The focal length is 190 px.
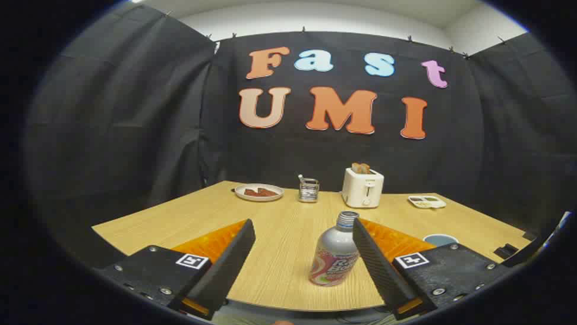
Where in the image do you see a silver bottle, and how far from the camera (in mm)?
(334, 254), 160 mm

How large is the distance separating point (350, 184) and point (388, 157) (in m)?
0.296

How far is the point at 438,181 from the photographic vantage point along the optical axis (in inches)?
26.55

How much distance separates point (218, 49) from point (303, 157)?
3.147 feet

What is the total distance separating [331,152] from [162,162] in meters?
0.724

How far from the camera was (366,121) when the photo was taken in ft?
2.328

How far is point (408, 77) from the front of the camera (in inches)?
24.46

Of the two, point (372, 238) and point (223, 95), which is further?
point (223, 95)

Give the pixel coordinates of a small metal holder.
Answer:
[308,189]

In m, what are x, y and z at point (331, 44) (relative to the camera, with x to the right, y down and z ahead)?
(0.189, -0.743, 0.667)

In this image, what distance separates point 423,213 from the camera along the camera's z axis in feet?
1.432

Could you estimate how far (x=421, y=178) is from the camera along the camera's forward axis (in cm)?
69.3

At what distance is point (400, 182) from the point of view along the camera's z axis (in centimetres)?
71.6

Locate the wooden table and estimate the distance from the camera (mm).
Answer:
(282, 242), 325 mm

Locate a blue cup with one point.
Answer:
(440, 239)

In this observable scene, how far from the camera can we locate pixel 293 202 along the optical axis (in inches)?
23.37

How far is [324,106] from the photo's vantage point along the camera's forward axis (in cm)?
73.7

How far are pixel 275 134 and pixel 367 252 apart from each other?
0.744m

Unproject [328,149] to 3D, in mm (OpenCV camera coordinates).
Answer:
(160, -67, 763)

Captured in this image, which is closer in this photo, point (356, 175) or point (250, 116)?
point (356, 175)
